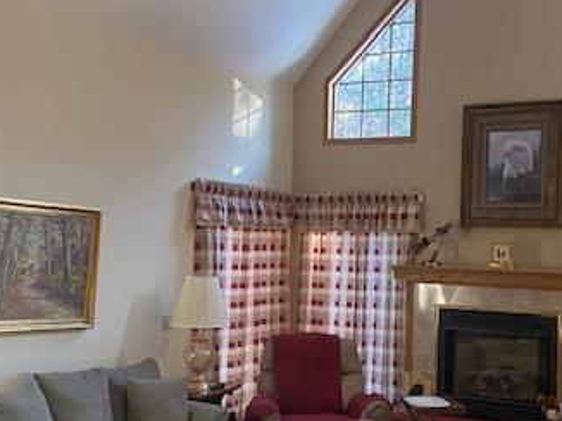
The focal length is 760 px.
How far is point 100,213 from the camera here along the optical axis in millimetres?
5905

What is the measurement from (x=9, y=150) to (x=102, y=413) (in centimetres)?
185

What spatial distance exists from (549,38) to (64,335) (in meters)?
4.75

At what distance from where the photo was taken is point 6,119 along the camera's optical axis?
17.5 feet

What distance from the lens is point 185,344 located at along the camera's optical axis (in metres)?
6.66

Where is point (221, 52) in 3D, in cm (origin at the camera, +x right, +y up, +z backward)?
(-51, 141, -700)

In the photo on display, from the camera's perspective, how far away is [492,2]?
6.99 m

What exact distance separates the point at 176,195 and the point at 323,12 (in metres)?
2.34

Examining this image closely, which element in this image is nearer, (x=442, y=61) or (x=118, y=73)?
(x=118, y=73)

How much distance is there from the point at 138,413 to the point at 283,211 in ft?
9.54

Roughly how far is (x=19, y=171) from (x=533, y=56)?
440cm

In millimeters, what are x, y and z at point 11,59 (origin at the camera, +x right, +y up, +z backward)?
(-1777, 998, -5392)

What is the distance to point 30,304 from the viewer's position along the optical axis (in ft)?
17.7

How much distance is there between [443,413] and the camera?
6.42m

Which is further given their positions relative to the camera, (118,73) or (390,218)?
(390,218)

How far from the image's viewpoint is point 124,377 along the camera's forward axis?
5.58m

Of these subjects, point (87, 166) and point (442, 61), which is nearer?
point (87, 166)

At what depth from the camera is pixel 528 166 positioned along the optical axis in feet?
21.9

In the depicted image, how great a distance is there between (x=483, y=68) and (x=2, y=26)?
160 inches

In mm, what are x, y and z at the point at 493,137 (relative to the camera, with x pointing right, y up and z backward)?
(1968, 680, -6888)

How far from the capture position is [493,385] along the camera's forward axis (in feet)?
22.0
